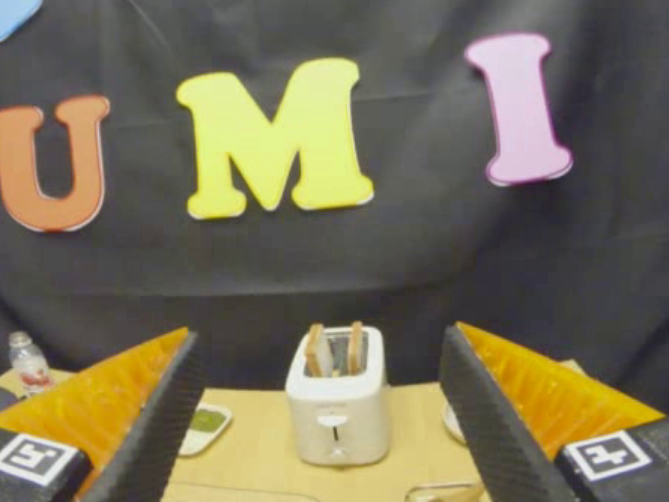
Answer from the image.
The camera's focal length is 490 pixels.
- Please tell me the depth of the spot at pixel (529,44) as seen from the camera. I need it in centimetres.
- 79.5 cm
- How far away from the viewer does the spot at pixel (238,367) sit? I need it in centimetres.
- 97.0 cm
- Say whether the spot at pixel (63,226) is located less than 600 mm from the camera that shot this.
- nope
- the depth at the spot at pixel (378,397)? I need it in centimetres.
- 60.6 cm
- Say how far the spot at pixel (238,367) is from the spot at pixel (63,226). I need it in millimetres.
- 497 mm
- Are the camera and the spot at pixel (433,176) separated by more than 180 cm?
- nope
